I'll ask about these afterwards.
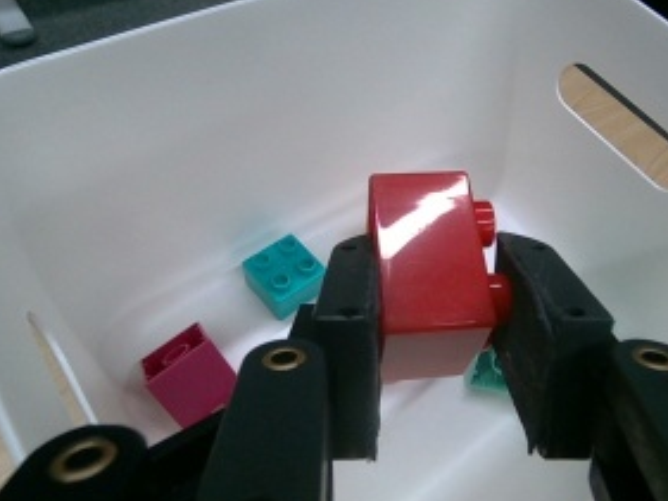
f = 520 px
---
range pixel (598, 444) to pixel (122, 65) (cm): 16.8
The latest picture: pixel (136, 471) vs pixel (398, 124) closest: pixel (136, 471)
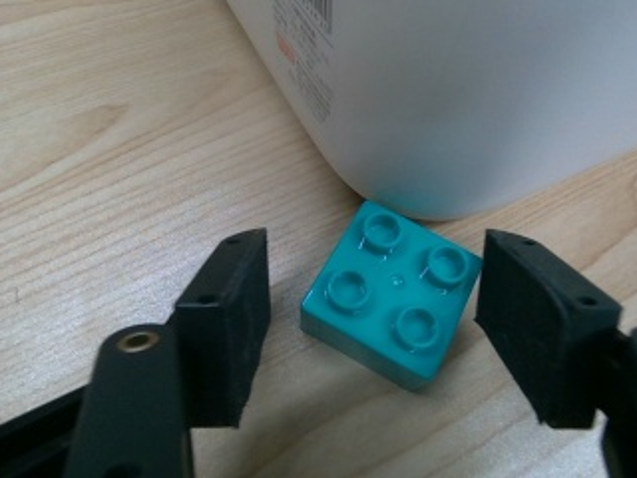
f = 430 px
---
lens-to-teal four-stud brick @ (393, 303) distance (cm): 9.3
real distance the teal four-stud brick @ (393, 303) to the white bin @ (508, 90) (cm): 4.8
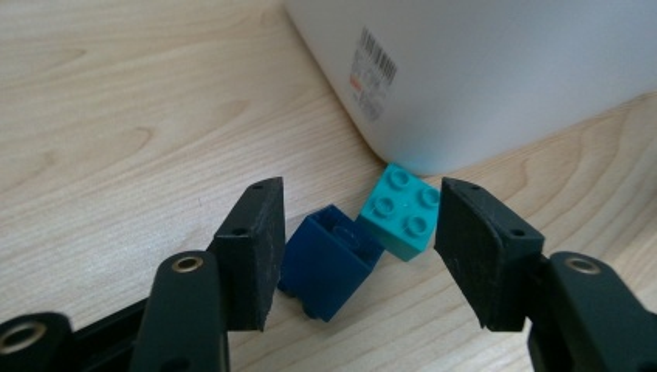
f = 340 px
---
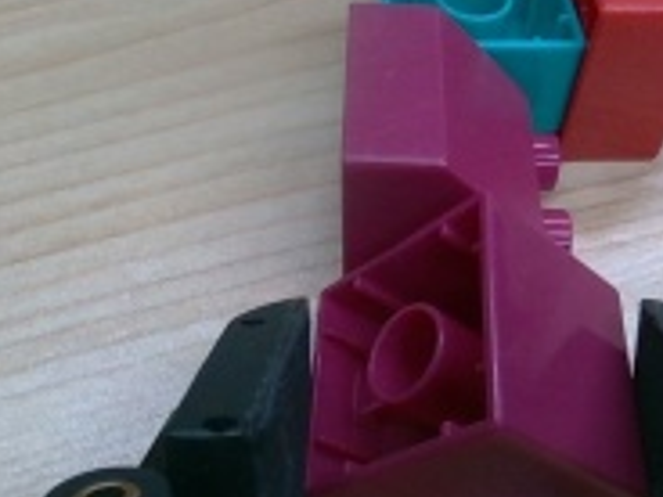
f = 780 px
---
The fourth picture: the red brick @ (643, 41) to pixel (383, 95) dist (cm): 4.5
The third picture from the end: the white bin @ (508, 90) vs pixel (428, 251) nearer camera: white bin @ (508, 90)
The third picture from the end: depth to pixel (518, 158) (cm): 8.8
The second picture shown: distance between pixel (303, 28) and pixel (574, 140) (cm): 6.3
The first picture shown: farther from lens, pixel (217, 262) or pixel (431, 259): pixel (217, 262)
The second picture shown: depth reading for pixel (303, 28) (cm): 8.6
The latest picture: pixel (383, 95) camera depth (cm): 10.4
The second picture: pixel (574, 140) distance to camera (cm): 9.2
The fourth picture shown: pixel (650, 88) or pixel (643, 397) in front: pixel (643, 397)
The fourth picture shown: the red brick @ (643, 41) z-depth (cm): 11.9
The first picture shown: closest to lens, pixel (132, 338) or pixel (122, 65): pixel (122, 65)
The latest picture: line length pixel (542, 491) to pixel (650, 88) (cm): 7.7
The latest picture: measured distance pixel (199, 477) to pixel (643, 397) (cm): 5.1
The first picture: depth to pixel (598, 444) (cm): 7.2
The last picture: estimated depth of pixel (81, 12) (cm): 16.6
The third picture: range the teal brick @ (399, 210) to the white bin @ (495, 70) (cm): 6.9
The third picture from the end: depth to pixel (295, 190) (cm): 12.6
